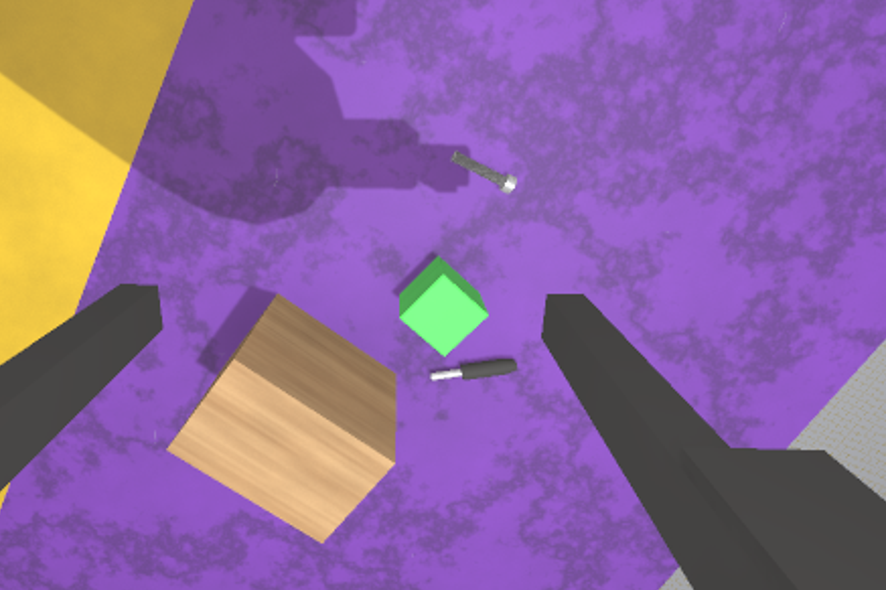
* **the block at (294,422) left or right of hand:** Left
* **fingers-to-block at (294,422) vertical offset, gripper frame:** Down by 8 centimetres
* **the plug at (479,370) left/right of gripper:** Right
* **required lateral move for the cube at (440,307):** Right
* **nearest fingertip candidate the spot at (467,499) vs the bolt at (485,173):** The bolt at (485,173)
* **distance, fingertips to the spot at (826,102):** 27 centimetres
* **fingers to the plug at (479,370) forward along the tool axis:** 12 centimetres
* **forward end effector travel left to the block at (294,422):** 6 centimetres
